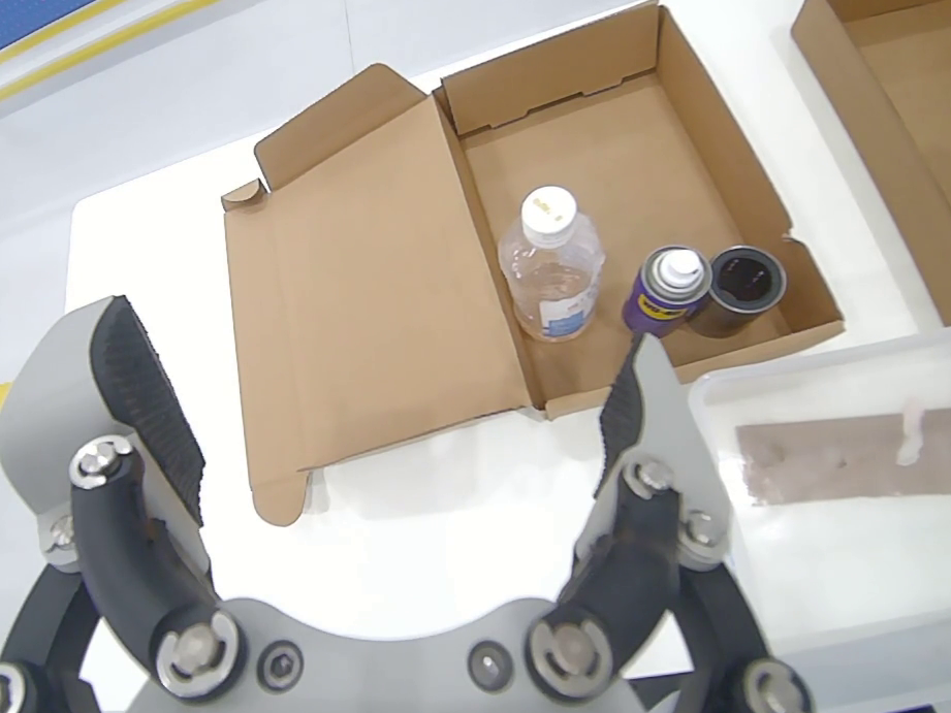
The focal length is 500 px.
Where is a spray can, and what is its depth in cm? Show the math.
Pixel: (669, 289)
Edges: (636, 279), (699, 306)
Size in pixels = √((699 − 636)² + (306 − 279)²) = 69 px
Actual size ≈ 4.4 cm
Depth = focal length × actual size ÷ size in pixels = 500 × 4.4 ÷ 69 = 31.9 cm
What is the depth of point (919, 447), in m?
0.336
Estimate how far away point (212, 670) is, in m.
0.057
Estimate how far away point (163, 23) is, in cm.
207.8
